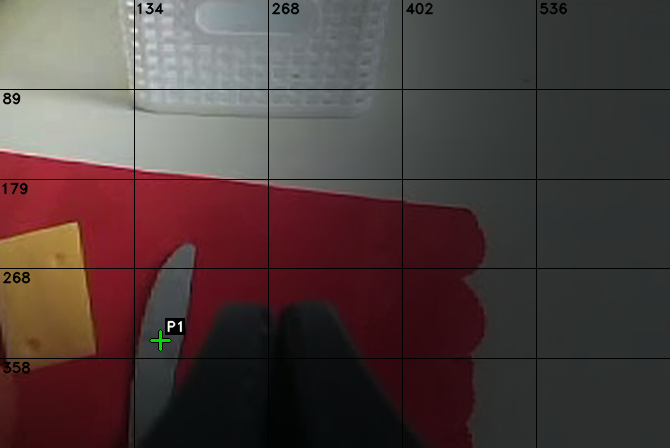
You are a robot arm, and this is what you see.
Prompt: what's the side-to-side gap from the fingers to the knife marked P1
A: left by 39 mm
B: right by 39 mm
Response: A

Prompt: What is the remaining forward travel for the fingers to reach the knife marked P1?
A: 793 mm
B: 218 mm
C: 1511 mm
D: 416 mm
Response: B

